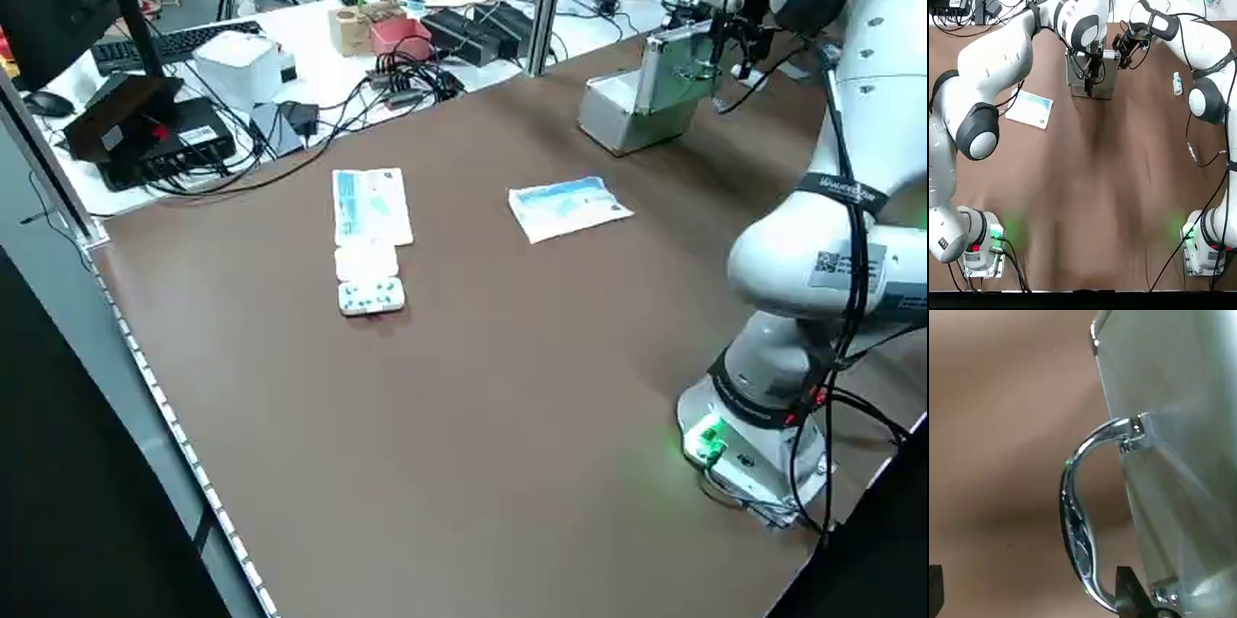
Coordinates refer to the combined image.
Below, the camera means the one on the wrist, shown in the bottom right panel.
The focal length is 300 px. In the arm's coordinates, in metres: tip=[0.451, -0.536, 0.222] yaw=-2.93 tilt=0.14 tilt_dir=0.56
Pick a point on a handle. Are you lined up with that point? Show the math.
Handle: at (1077, 524)
Going straight down, the gripper lands at: (1066, 484)
Error right in the image ≈ 0.023 m
Error up in the image ≈ 0.018 m (measured parallel to the ground, though from here the point appears below the landing spot)
Image right, in the arm's axes = (cos(yaw), sin(yaw)) = (cos(-2.93), sin(-2.93)) = (-0.978, -0.210)
Image up, in the arm's axes = (-sin(yaw), cos(yaw)) = (0.210, -0.978)
Move = error right · image right + error up · image up = 0.023 · (-0.978, -0.210) + 0.018 · (0.210, -0.978) = (-0.019, -0.022) m
New position = tip + move = (0.451, -0.536) + (-0.019, -0.022) = (0.432, -0.558) m
Length of the move = √((-0.019)² + (-0.022)²) = 0.029 m
Lined up (within 0.02 m)? 0.029 ≥ 0.02, so no
